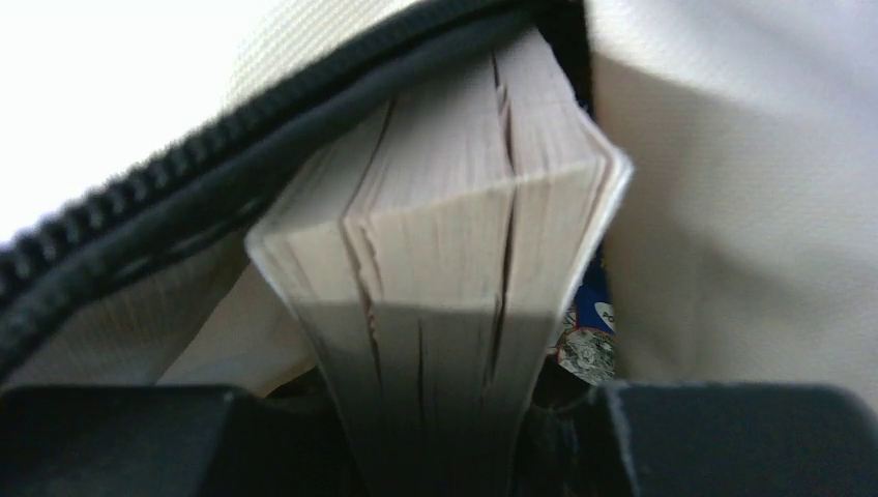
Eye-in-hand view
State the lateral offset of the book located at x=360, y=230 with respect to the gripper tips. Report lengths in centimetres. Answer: Left: 1.2 cm
